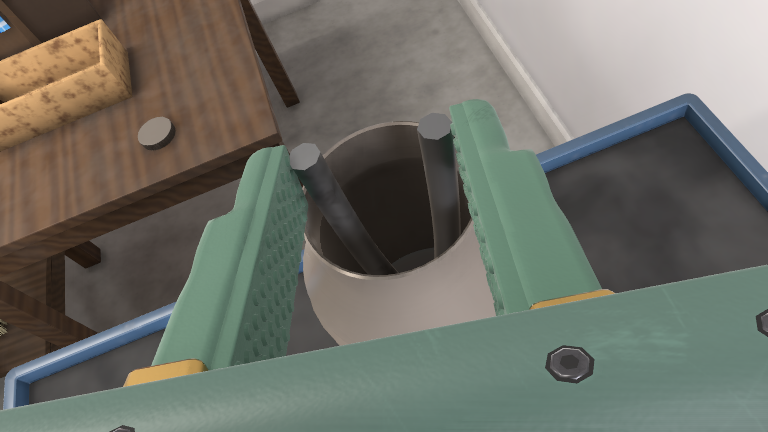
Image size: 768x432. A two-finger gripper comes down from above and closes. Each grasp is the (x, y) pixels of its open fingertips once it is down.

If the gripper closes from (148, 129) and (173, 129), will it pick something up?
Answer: No

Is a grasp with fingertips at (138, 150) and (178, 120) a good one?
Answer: Yes

